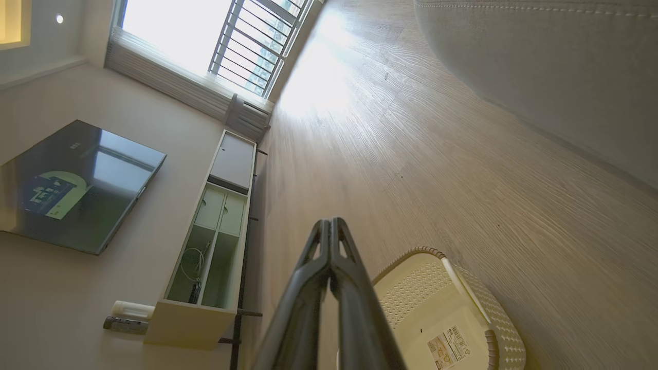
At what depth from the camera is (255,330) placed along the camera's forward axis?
138.7cm

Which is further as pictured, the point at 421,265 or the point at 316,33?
the point at 316,33

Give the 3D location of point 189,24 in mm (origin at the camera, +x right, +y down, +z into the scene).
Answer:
(-1793, -2072, 3232)

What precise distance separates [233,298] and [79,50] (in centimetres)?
373.0

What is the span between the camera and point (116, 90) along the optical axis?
2.843 m

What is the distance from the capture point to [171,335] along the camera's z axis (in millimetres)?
1231

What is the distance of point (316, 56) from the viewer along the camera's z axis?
242.0cm

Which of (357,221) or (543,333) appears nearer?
(543,333)

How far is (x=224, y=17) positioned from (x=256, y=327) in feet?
11.889

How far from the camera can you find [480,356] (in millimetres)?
425

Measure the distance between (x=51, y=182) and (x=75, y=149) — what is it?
402 mm

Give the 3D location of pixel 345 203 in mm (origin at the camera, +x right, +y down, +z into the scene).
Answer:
(71, 78, 1023)

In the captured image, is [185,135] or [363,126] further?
[185,135]

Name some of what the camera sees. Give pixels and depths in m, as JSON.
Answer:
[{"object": "TV", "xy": [72, 185], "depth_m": 1.591}, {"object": "basket", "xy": [493, 329], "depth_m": 0.329}, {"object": "low cabinet", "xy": [215, 215], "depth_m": 1.715}]

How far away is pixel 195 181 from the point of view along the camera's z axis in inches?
92.47

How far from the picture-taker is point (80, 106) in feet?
7.702

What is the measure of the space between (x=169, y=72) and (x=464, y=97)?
3.637 metres

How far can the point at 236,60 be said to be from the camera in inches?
138.68
